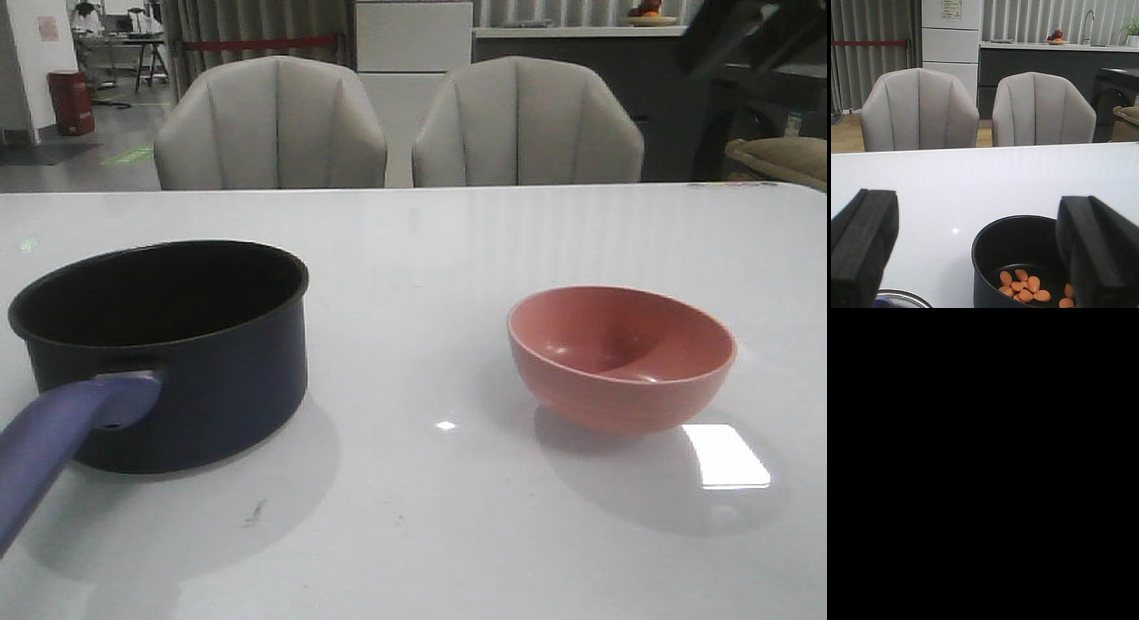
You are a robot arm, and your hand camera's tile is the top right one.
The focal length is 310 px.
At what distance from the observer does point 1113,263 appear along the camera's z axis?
8.0cm

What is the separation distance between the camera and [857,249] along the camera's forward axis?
7.8 centimetres

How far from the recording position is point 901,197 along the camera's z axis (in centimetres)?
67.6

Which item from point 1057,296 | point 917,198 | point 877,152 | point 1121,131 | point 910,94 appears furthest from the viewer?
point 1121,131

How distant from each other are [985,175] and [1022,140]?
66.7 centimetres

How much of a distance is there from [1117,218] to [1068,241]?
0.053 ft

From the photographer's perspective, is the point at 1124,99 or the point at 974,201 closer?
the point at 974,201

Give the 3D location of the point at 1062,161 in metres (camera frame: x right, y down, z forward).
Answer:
(0.223, 0.021, 0.908)

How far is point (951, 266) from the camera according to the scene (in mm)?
493

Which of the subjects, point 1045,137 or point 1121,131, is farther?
point 1121,131

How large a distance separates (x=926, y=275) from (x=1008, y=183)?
34.4 centimetres

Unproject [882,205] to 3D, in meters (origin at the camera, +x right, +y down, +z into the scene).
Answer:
(-0.030, 0.015, 0.094)

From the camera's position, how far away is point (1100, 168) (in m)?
0.873

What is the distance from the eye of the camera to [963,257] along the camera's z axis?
51.3 centimetres

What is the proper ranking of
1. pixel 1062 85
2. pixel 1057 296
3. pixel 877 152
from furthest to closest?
pixel 1062 85 → pixel 877 152 → pixel 1057 296

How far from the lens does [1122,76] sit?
7.003ft

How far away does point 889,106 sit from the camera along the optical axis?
1282 mm

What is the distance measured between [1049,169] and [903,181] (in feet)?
1.254

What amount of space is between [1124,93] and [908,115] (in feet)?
4.840

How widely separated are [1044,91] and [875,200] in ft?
4.606

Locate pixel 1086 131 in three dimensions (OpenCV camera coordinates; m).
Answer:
(0.441, -0.097, 1.382)

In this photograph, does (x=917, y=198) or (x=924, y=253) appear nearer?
(x=924, y=253)

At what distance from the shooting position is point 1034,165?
0.869 meters
